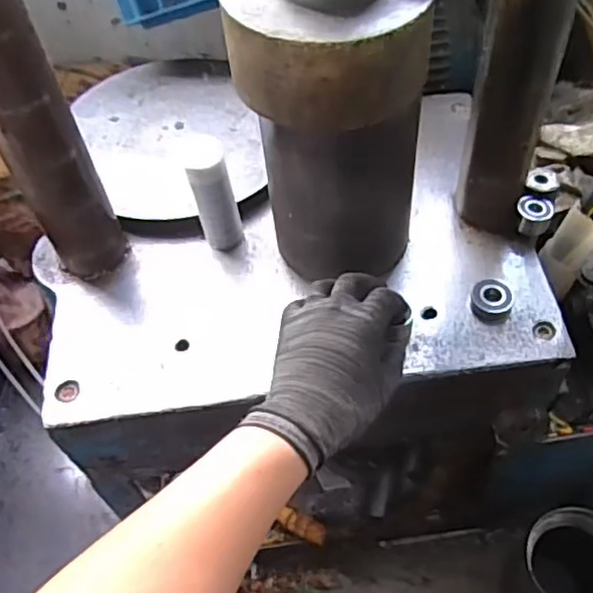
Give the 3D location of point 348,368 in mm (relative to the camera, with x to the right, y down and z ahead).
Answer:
(39, 54, 477)

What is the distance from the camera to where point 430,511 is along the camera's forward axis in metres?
0.88

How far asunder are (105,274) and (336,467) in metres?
0.42

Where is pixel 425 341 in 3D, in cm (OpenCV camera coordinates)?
(11.7, 4.1, 57.4)

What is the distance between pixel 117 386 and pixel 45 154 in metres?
0.20

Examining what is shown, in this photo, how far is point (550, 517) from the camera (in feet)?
2.42

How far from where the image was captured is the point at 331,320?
49.8cm

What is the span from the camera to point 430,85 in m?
0.91

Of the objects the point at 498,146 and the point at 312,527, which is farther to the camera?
the point at 312,527

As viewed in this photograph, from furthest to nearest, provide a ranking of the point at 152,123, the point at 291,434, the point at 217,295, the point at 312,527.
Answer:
the point at 312,527, the point at 152,123, the point at 217,295, the point at 291,434

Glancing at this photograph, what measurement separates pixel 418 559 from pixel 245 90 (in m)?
0.68

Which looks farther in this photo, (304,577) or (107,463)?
(304,577)

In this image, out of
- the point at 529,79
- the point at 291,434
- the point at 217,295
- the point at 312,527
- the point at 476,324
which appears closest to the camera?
the point at 291,434

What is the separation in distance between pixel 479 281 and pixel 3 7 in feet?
1.42

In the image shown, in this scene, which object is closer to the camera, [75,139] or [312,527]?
[75,139]

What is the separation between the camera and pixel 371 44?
0.41 m

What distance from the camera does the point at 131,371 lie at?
1.895ft

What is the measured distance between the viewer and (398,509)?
879mm

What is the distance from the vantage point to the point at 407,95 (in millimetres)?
468

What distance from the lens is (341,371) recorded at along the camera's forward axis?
0.48 m

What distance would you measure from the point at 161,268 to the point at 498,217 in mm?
338

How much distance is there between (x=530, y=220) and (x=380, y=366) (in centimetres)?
24.6

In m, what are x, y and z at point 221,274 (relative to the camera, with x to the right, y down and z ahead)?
(-0.074, -0.021, 0.653)
